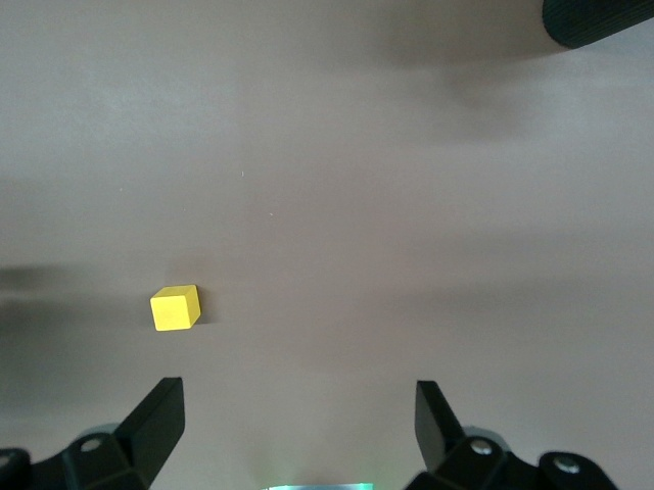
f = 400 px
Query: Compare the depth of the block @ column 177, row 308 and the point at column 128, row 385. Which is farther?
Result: Probably the point at column 128, row 385.
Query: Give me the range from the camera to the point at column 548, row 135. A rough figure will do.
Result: 543 mm or so.
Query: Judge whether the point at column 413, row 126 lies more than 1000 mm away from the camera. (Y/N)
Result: N
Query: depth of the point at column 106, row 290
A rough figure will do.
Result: Its depth is about 586 mm.
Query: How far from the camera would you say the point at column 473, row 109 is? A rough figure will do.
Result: Roughly 535 mm from the viewpoint.
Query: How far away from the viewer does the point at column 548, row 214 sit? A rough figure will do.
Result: 567 mm, roughly.
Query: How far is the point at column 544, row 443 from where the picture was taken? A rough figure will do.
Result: 651 mm or so.
